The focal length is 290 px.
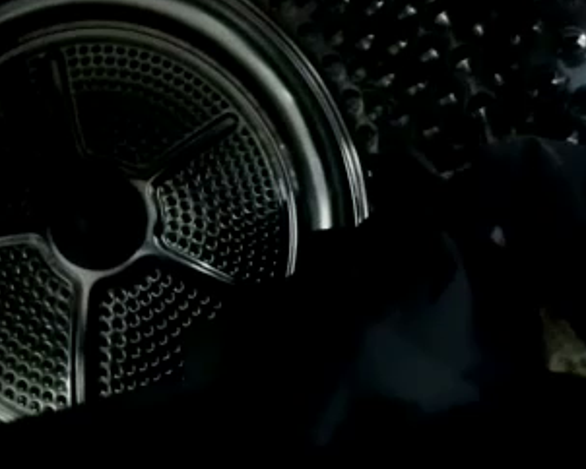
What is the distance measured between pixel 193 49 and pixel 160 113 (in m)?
0.09

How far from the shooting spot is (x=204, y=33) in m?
0.31

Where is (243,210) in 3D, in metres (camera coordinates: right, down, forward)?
(-0.056, -0.027, 0.341)

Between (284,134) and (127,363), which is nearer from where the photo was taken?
(127,363)

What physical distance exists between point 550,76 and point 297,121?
270 mm

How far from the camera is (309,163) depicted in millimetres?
354

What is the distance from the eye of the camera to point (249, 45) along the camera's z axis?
31.8cm

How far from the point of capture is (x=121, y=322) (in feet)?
0.89

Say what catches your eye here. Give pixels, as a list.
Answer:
- perforated metal drum (105,227)
- dark bluish crumpled cloth (416,336)

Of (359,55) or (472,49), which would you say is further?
(359,55)

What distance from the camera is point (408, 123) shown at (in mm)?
287

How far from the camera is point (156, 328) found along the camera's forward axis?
28.5 cm

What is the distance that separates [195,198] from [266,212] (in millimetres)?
82

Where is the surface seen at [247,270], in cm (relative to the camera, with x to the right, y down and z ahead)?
(-5.1, 3.9, 33.3)

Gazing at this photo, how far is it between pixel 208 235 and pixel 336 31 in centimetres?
26.3

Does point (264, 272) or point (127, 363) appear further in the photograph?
point (264, 272)

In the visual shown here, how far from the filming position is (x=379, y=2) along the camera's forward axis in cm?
23.5

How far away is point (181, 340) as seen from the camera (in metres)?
0.29
